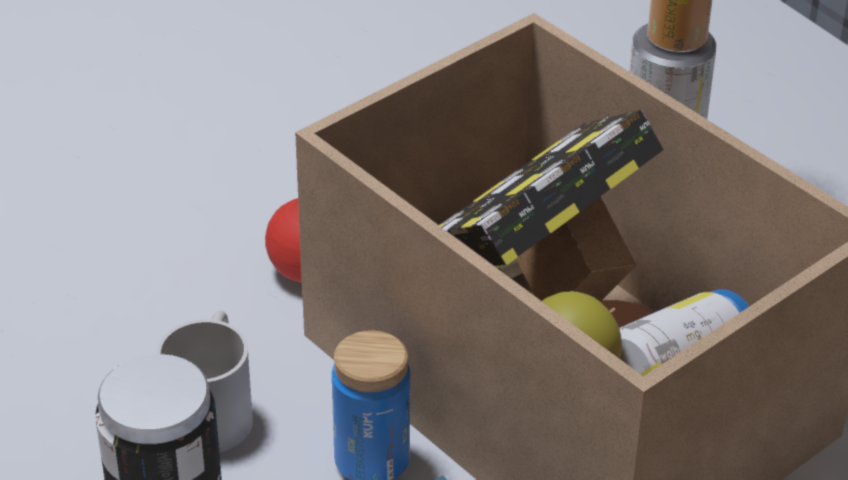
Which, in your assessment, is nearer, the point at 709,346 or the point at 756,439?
the point at 709,346

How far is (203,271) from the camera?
5.636ft

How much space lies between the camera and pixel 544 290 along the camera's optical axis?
1.594 m

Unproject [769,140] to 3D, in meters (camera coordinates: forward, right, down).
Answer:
(1.872, 0.337, -0.097)

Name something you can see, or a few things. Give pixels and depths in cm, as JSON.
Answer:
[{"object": "jar", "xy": [371, 406], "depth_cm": 146.0}]

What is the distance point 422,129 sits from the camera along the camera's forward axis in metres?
1.604

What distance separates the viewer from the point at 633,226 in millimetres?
1649

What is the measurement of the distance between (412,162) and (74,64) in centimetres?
49.9

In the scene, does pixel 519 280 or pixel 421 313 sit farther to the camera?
pixel 519 280

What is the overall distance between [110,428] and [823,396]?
55.2cm

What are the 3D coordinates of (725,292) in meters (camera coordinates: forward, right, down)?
(1.535, 0.241, 0.042)

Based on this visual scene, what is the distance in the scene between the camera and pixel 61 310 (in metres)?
1.677

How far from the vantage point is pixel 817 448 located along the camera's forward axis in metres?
1.549

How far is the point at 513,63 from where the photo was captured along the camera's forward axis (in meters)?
1.643

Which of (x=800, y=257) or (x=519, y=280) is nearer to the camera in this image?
(x=800, y=257)

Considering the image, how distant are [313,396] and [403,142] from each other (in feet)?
0.736

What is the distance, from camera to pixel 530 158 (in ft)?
5.653

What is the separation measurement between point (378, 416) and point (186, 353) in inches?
7.49
